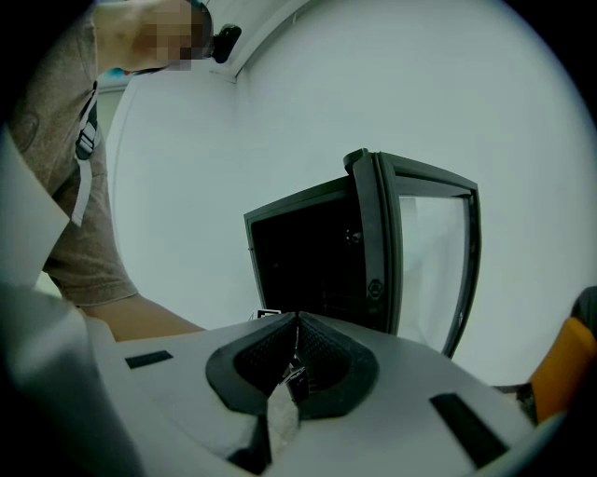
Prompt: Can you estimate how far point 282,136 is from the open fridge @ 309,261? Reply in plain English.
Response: The segment joining the open fridge @ 309,261 and point 282,136 has a length of 77 cm.

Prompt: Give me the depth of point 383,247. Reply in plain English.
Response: From the lens, point 383,247 is about 14 cm away.

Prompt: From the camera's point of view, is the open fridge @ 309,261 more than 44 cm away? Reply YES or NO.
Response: YES.

